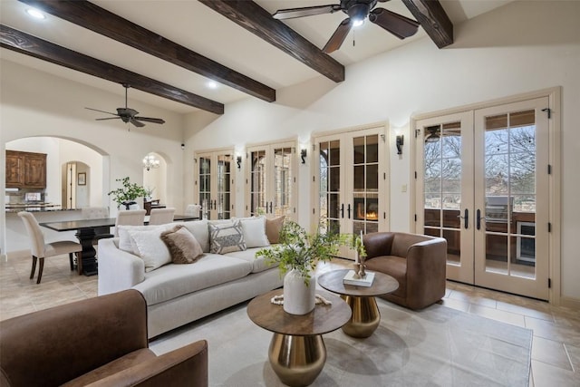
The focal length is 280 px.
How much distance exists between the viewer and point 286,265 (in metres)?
1.93

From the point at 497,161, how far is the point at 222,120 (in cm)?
595

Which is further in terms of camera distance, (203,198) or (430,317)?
(203,198)

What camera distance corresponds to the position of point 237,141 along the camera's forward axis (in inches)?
274

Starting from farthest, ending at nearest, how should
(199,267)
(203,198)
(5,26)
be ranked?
1. (203,198)
2. (5,26)
3. (199,267)

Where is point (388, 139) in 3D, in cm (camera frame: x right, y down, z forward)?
(158, -87, 455)

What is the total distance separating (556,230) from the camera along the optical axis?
3.17 m

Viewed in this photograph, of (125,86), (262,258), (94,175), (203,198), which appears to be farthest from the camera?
(94,175)

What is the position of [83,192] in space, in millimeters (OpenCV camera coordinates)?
(-7152, -31, 9812)

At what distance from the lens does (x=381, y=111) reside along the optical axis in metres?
4.65

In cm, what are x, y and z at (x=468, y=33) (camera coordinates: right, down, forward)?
(238, -214, 378)

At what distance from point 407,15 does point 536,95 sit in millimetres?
1819

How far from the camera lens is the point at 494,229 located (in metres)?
3.62

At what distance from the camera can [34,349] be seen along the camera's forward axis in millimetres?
1222

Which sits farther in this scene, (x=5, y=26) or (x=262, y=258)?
(x=5, y=26)

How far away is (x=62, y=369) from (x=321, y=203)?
14.9 ft

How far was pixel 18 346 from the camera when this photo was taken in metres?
1.18

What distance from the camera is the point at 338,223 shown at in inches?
207

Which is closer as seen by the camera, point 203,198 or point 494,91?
point 494,91

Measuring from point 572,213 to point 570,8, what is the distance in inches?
88.3

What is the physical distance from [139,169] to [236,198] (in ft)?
8.50

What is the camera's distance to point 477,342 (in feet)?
7.83

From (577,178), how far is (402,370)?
2.91 metres
